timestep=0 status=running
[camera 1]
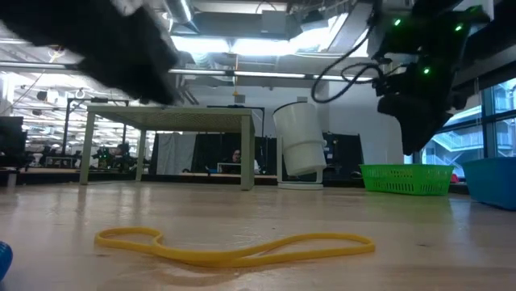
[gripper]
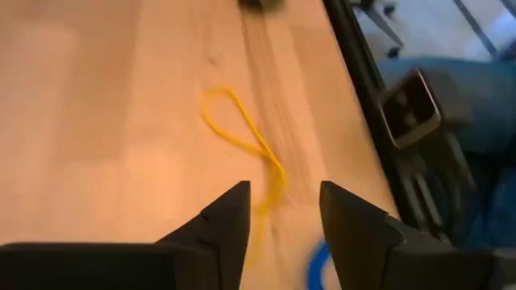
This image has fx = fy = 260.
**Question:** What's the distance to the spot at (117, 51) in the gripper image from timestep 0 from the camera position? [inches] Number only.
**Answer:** 8.4

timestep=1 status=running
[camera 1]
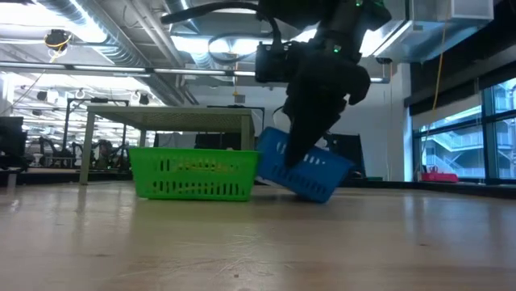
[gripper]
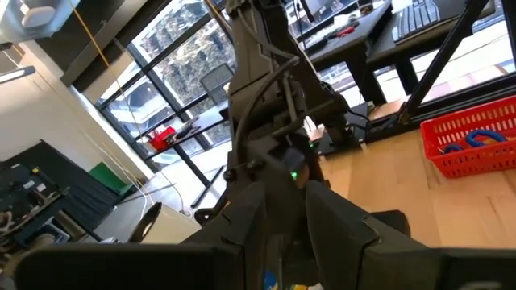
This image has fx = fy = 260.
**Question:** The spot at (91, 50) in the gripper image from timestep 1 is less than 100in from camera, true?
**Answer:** No

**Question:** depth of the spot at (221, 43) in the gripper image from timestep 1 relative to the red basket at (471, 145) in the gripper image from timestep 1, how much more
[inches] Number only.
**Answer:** 119.0

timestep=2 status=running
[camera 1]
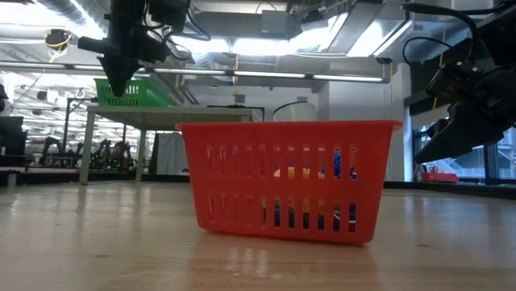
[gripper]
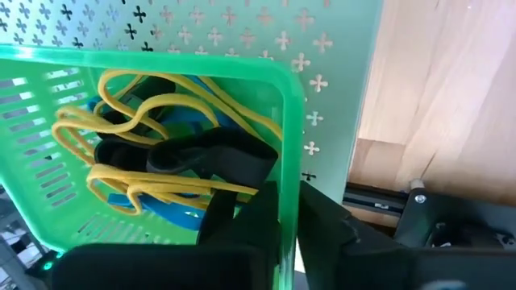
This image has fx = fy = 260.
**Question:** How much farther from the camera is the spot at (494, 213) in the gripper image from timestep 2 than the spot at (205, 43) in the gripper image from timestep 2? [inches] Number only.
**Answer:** 5.0

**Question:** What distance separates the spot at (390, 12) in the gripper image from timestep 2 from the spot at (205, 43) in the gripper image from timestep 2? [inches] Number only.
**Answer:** 6.8

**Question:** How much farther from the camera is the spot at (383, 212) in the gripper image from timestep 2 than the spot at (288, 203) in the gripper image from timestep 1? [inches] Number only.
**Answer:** 3.0

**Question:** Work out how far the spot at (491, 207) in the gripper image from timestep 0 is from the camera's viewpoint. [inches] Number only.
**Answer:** 20.3

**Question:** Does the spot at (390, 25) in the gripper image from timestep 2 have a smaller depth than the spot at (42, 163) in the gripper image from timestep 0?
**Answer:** No

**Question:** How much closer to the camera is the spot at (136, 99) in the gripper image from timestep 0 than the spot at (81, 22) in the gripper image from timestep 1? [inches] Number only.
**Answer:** 125.7

